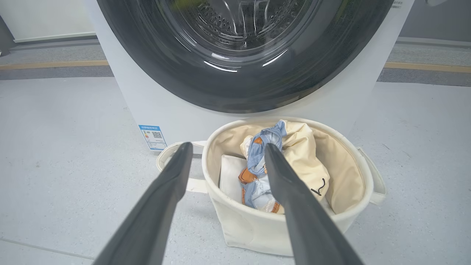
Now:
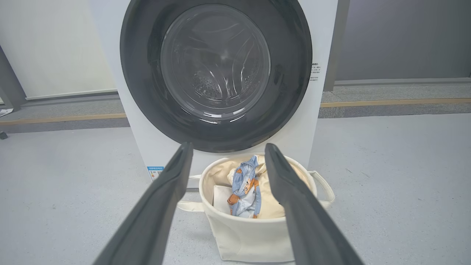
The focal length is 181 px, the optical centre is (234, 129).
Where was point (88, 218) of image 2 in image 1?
[75, 179]
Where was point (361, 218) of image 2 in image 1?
[400, 207]
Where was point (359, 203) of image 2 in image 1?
[398, 188]
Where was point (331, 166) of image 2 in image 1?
[364, 139]
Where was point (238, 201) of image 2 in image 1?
[254, 181]
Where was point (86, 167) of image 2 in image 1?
[77, 120]
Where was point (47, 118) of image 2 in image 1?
[37, 63]
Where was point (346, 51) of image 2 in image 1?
out of view
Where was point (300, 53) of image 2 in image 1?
out of view
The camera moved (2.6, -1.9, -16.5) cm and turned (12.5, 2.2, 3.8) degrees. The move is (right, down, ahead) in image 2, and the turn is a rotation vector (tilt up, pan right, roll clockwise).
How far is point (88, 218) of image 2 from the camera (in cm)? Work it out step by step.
Same point in image 1: (75, 179)
Lens distortion: too large to triangulate
Depth by eye ≈ 68.8 cm
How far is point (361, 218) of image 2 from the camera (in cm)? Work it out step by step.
Same point in image 1: (400, 207)
Lens distortion: too large to triangulate
Depth by eye ≈ 61.1 cm
